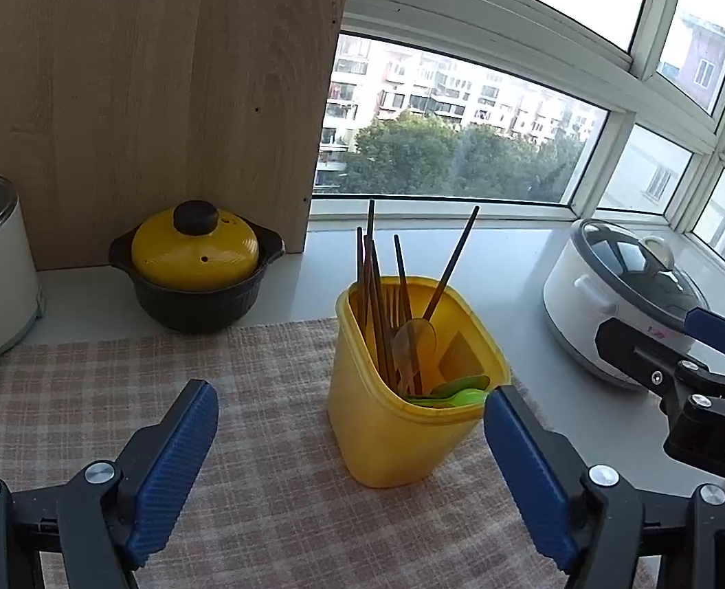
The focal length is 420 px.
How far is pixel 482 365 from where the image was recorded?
13.43 inches

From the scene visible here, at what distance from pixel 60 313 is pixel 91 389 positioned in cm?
12.9

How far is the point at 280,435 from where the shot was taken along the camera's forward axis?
0.379m

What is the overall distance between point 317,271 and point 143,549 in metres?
0.532

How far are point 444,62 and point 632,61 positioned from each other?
1.828 ft

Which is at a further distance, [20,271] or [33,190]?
[33,190]

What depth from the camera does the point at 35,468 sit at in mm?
268

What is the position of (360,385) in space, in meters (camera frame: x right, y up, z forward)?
(-0.001, -0.066, 0.301)

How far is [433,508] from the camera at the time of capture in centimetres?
35.3

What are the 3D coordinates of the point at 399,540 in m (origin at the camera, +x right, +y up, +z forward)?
(0.033, -0.212, 0.320)

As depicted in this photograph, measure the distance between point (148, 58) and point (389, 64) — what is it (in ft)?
1.233

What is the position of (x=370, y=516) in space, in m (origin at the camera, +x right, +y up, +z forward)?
(0.009, -0.194, 0.335)

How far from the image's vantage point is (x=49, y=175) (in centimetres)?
39.1

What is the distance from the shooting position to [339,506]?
0.336 meters

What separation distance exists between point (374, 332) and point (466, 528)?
20.4 cm

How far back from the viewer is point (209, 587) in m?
0.251

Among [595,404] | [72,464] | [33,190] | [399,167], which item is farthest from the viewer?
[399,167]

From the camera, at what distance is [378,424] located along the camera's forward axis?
0.955ft

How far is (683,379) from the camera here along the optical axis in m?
0.112

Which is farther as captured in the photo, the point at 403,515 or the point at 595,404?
the point at 595,404

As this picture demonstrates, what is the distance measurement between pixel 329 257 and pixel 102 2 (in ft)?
1.530

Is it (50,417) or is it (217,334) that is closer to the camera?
(50,417)

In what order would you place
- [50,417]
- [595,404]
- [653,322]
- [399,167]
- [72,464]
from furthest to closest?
[399,167] → [595,404] → [653,322] → [50,417] → [72,464]
